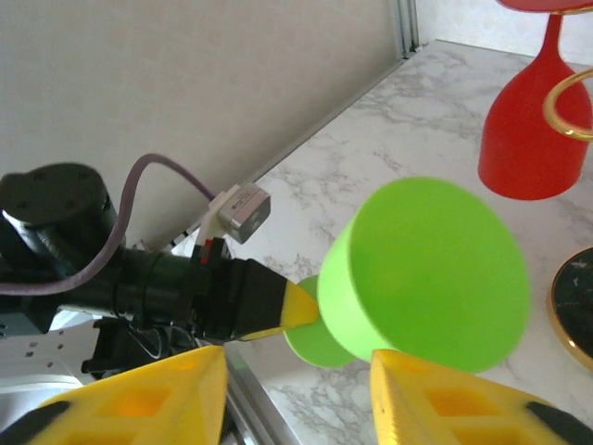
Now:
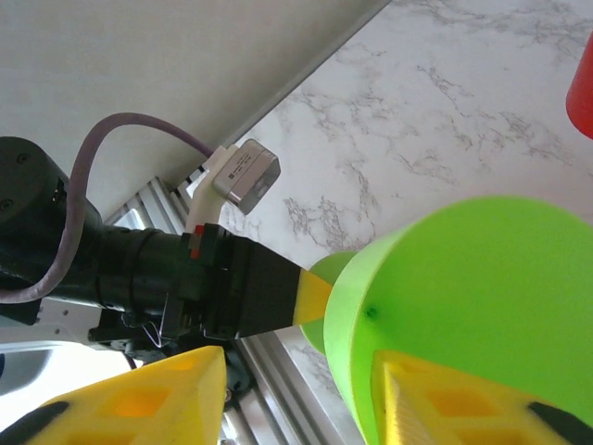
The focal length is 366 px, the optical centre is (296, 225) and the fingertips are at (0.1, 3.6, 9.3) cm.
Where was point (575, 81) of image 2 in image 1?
[482, 156]
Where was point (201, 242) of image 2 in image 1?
[209, 252]
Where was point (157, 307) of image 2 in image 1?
[164, 314]
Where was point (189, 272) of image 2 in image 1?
[198, 275]
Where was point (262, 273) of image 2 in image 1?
[255, 283]
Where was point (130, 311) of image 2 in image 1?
[139, 316]
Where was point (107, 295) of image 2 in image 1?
[122, 302]
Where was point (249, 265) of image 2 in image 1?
[245, 277]
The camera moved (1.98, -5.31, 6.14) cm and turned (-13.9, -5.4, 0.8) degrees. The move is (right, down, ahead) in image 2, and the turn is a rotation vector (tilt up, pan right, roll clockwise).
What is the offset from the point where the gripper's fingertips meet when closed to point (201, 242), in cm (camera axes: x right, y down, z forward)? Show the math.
Same point in image 1: (209, 252)
Lens distortion: small
Without the rotation = (209, 252) rotated by (13.9, 5.4, -0.8) degrees = (244, 164)
Shift in y = 164 - 242 = -78 px
Pixels from centre = 164 - 225 = -61 px
Depth = (focal length × move down - pixels from centre × move ahead) / shift = (366 × (-5.31) - (-61) × 6.14) / (-78) = (-1943.46 - (-374.54)) / (-78) = -1568.92 / (-78) = 20.1 cm
Right of the camera = (x - centre x) × depth / focal length = (201 - 296) × 20.1 / 366 = -5.2 cm
Down from the camera = (y - centre y) × depth / focal length = (242 - 225) × 20.1 / 366 = 0.9 cm
From the fingertips = (right, down, depth) - fingertips = (-5.2, 0.9, 20.1) - (0.1, 3.6, 9.3) = (-5.3, -2.7, 10.8) cm
Between the fingers? no
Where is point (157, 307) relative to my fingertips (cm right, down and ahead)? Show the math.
Same point in image 1: (164, 314)
Lens distortion: small
Without the rotation = (164, 314) rotated by (13.9, 5.4, -0.8) degrees = (206, 224)
Shift in y = 224 - 307 = -83 px
Pixels from centre = 224 - 225 = -1 px
Depth = (focal length × move down - pixels from centre × move ahead) / shift = (366 × (-5.31) - (-1) × 6.14) / (-83) = (-1943.46 - (-6.14)) / (-83) = -1937.32 / (-83) = 23.3 cm
Right of the camera = (x - centre x) × depth / focal length = (157 - 296) × 23.3 / 366 = -8.8 cm
Down from the camera = (y - centre y) × depth / focal length = (307 - 225) × 23.3 / 366 = 5.2 cm
From the fingertips = (right, down, depth) - fingertips = (-8.8, 5.2, 23.3) - (0.1, 3.6, 9.3) = (-8.9, 1.6, 14.0) cm
Between the fingers? no
